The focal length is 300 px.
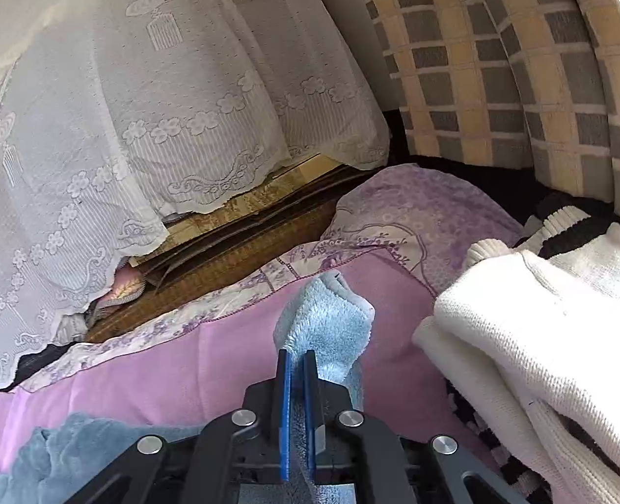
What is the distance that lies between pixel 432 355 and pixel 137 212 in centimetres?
43.8

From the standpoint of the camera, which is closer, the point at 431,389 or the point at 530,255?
the point at 530,255

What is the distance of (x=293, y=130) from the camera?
499 millimetres

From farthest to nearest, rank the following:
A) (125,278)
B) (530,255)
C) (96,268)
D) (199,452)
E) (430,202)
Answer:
1. (125,278)
2. (96,268)
3. (430,202)
4. (530,255)
5. (199,452)

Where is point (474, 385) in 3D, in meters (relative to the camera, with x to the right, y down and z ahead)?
(0.085, 0.066, 0.126)

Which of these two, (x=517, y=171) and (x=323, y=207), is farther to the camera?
(x=323, y=207)

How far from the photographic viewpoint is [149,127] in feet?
1.331

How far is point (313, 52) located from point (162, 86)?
0.271 meters

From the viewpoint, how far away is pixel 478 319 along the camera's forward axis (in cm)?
11.9

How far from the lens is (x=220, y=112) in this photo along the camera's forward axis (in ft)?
1.436

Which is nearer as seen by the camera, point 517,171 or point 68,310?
point 517,171

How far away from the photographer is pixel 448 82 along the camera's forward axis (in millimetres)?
294

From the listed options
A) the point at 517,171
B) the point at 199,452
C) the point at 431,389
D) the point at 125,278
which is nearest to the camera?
the point at 199,452

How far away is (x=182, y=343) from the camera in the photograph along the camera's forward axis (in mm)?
316

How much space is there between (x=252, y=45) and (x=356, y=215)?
0.356 metres

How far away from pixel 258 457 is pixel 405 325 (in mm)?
214

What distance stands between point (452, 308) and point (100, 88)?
0.549m

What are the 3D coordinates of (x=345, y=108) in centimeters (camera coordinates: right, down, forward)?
(6.6, -26.0, 50.0)

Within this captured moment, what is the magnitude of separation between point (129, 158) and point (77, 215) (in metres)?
0.139

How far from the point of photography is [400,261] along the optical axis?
1.002ft

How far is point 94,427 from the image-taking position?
0.216m

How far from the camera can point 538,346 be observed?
9.3cm

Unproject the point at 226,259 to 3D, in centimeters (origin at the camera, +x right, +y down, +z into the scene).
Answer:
(-14.6, 1.1, 51.2)
